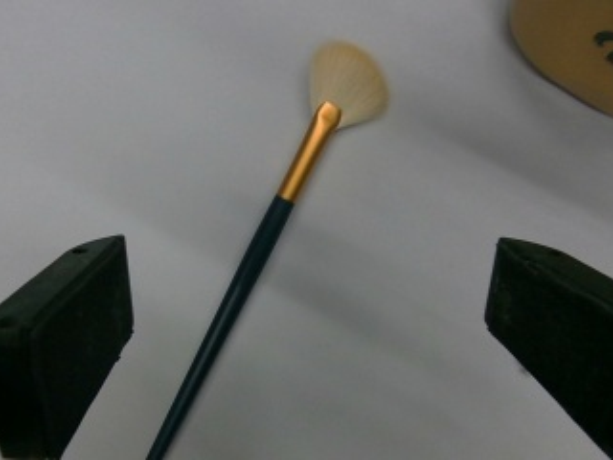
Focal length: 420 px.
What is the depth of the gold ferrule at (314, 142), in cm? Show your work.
True size ≈ 3.5 cm
Endpoints: (286, 200), (333, 106)
Size in pixels = √((333 − 286)² + (200 − 106)²) = 105 px
Distance = focal length × true size ÷ size in pixels = 420 × 3.5 ÷ 105 = 14.0 cm
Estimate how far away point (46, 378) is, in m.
0.062
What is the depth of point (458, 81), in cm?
14.0
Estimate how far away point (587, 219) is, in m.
0.140
